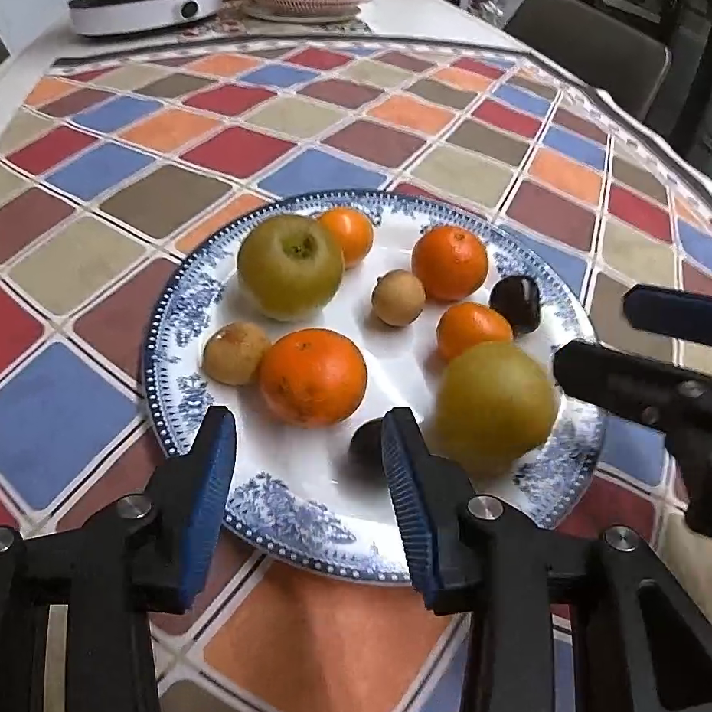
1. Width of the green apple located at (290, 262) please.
Around 4.4 cm
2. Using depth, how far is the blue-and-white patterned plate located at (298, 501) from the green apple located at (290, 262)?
Around 9.5 cm
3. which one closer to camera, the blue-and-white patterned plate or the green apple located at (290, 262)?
The blue-and-white patterned plate
